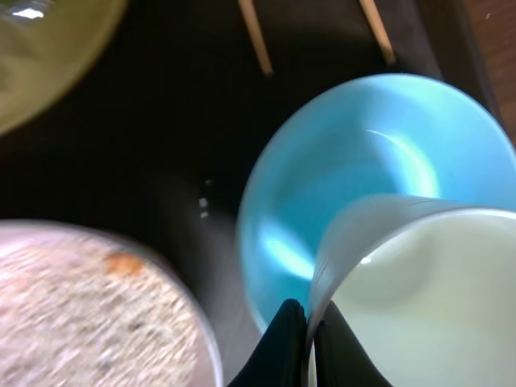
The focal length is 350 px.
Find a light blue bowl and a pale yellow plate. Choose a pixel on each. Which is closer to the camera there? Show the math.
Light blue bowl: at (393, 134), depth ≈ 16.4 cm
Pale yellow plate: at (38, 53), depth ≈ 13.5 cm
Comparison: 13.5 < 16.4
Answer: pale yellow plate
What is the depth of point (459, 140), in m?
0.154
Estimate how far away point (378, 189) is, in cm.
17.0
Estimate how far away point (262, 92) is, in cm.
15.8
